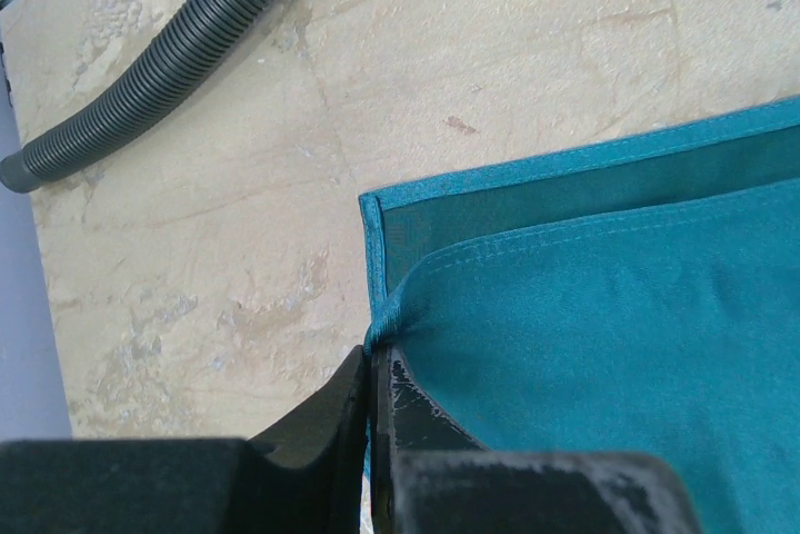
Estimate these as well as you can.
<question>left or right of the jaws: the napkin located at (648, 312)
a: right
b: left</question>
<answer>a</answer>
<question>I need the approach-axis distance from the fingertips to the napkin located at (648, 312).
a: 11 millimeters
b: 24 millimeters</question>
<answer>b</answer>
